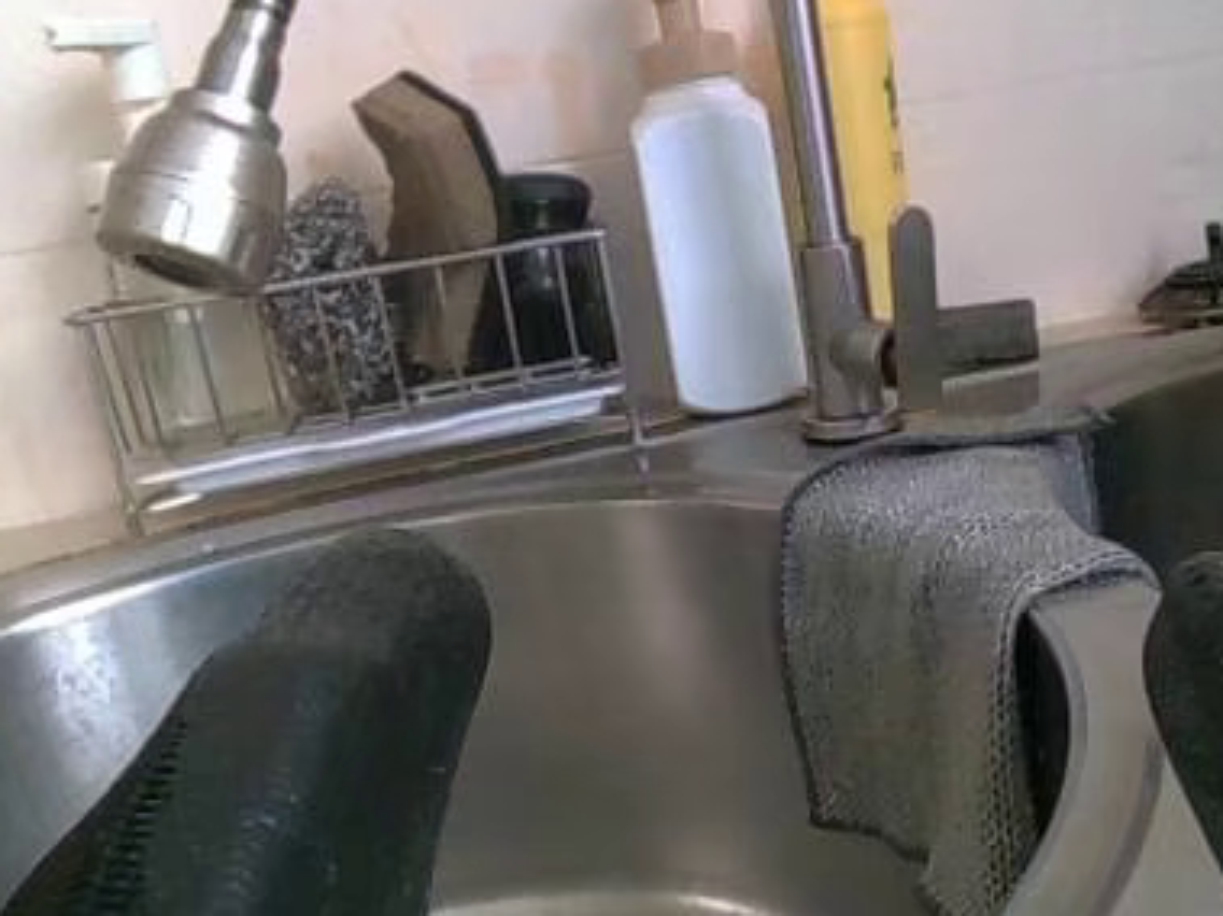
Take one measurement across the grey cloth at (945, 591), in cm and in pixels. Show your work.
Actual size ≈ 14.7 cm
Opposite edges: (847, 828), (1017, 420)
Apparent size = √((1017 − 847)² + (828 − 420)²) = 442 px
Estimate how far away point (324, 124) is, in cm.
54.3
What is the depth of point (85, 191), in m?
0.53
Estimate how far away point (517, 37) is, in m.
0.56
